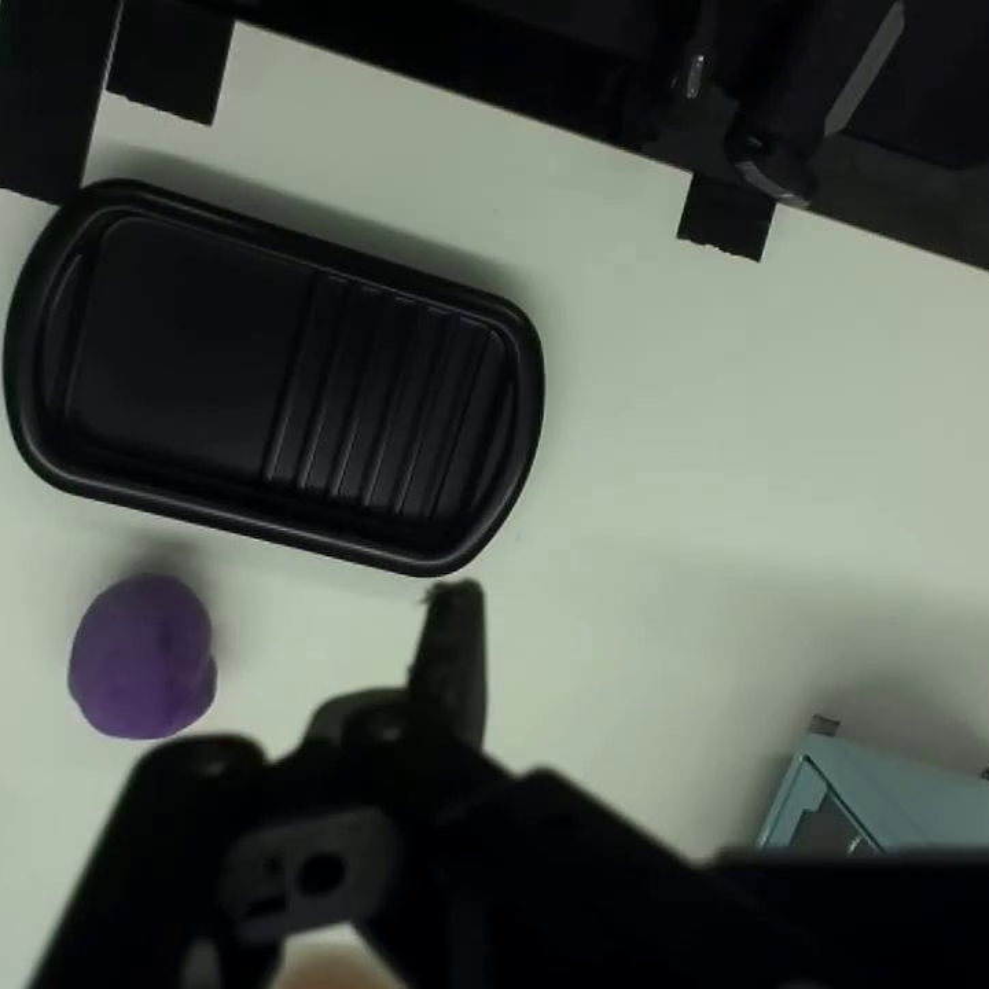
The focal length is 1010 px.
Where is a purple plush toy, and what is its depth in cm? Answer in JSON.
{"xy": [142, 677], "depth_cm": 47.6}
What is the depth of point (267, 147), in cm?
49.1
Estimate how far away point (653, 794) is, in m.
0.622
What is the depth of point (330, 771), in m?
0.114
